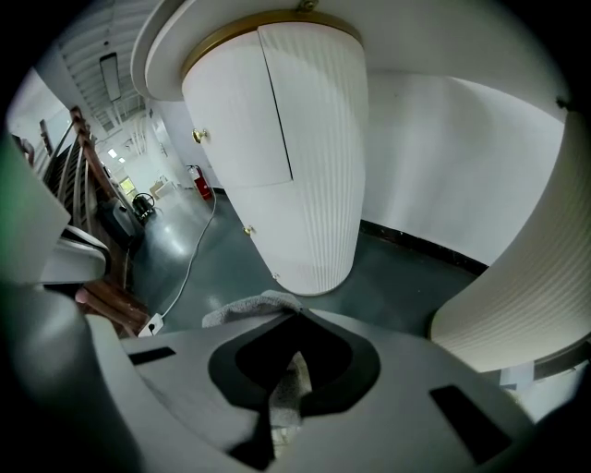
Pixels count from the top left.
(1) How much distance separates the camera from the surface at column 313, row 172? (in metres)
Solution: 0.212
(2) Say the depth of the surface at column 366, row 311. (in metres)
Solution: 0.472
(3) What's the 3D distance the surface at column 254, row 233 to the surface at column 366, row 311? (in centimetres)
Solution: 49.2
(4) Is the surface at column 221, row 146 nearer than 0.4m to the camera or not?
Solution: Yes.
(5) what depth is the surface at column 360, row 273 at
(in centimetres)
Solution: 58.7
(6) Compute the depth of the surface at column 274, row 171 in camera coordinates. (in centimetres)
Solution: 20.4
